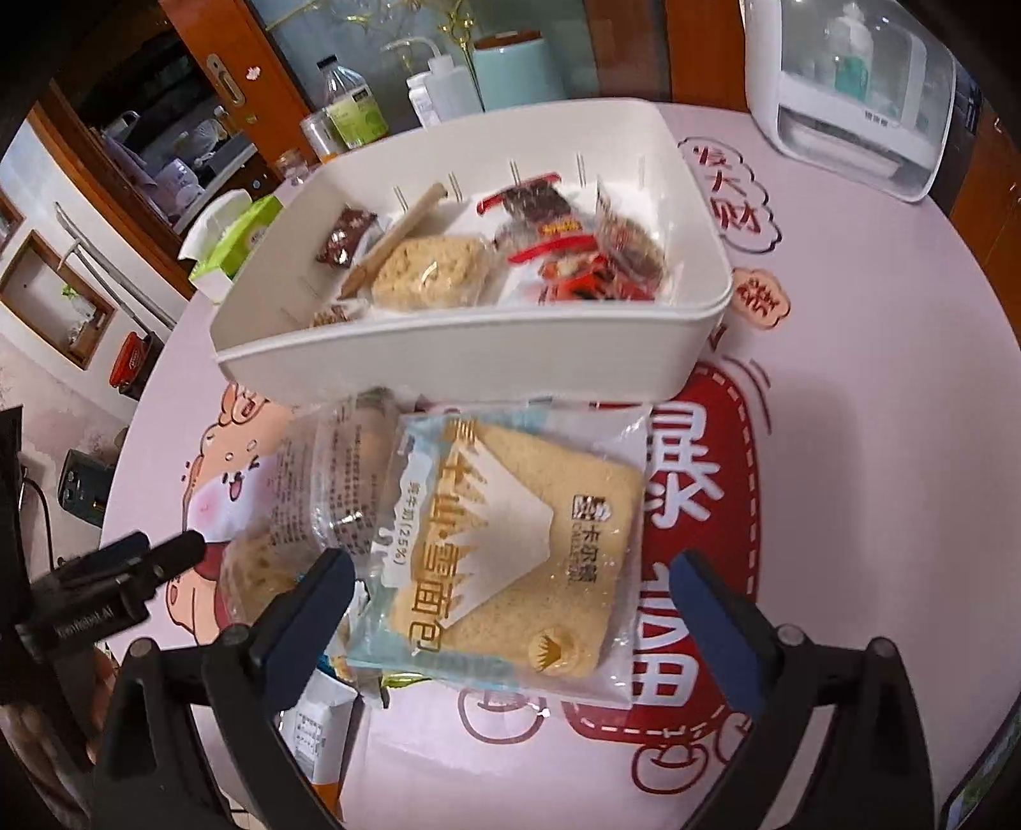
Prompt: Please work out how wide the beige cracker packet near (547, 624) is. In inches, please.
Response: Around 3.4 inches.

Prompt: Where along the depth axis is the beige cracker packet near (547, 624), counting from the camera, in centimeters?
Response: Around 14.8 centimeters.

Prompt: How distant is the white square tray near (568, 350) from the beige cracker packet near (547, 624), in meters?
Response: Around 0.114 meters.

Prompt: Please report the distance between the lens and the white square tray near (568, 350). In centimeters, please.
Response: Around 15.9 centimeters.

